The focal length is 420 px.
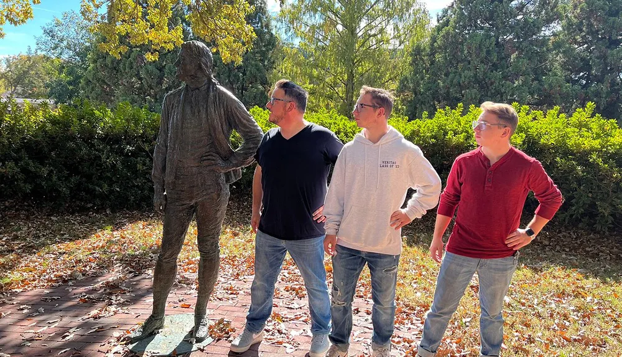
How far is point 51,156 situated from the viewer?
347 inches

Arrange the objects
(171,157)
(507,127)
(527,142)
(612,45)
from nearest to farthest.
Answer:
(507,127)
(171,157)
(527,142)
(612,45)

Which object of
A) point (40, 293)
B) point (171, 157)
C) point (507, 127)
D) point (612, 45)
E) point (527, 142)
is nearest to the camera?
point (507, 127)

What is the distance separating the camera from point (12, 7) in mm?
8312

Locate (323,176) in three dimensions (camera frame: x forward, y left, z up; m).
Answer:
(3.15, -0.09, 0.01)

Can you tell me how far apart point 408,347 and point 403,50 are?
17.7 meters

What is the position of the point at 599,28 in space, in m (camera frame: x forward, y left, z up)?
(21.05, -14.37, 7.46)

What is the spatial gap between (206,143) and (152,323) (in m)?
1.55

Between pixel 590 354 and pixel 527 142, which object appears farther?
pixel 527 142

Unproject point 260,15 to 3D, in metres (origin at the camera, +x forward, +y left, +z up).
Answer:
(23.16, 2.77, 8.88)

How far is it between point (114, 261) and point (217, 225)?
3.71 metres

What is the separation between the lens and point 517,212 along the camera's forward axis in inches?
110

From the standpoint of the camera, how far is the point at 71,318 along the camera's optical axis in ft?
13.6

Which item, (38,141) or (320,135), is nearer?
(320,135)

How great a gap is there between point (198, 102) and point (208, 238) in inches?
42.1

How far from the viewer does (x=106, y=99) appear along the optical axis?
24.2 m

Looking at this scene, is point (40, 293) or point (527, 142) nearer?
point (40, 293)

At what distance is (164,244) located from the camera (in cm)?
330

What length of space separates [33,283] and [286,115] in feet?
14.6

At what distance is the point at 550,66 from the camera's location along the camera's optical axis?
21.0 m

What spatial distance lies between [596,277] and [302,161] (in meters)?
5.43

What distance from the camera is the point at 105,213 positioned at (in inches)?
362

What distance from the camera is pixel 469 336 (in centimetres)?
393
